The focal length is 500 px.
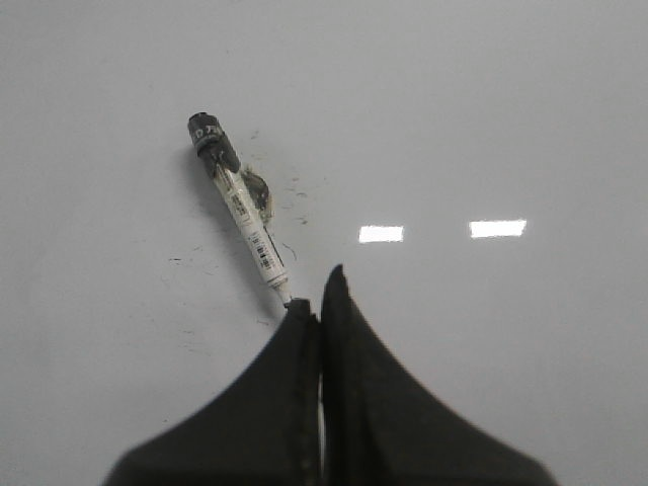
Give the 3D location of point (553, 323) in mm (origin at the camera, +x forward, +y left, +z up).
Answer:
(323, -148, -67)

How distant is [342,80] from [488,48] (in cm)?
10.1

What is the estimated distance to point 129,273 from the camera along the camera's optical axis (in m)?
0.326

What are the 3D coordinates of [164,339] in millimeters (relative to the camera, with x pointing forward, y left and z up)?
(322, 103, -77)

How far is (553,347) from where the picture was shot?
0.322m

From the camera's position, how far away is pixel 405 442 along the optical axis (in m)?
0.063

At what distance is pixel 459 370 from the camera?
0.321 m

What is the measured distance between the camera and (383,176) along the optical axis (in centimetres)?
33.2

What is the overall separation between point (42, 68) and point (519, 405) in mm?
387

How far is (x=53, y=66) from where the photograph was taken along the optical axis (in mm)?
341

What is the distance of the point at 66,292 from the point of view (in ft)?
1.066

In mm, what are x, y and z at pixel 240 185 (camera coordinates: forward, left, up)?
(308, 52, 22)

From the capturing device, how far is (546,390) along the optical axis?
1.049 feet

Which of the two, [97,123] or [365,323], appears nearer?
[365,323]

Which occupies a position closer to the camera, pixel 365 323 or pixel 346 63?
pixel 365 323

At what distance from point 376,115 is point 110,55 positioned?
0.185 m

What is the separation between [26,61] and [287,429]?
36.6 cm

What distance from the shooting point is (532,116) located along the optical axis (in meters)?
0.334

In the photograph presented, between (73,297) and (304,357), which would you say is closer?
(304,357)

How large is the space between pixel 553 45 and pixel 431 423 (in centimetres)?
33.7

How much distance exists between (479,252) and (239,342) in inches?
6.59
